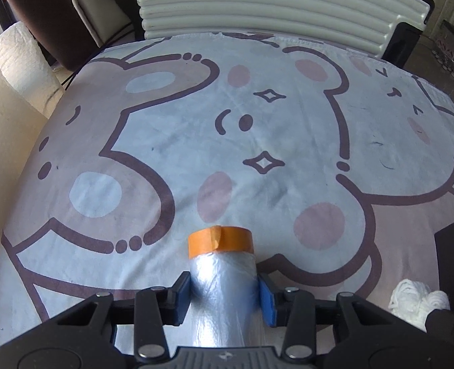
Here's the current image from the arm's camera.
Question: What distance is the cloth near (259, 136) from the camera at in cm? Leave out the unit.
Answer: 24.8

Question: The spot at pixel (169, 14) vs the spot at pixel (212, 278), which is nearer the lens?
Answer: spot at pixel (212, 278)

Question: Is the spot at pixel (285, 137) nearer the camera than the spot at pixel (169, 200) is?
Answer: no

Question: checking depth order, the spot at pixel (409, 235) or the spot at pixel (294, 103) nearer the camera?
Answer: spot at pixel (409, 235)

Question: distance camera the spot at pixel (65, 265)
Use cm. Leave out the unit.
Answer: 18.6

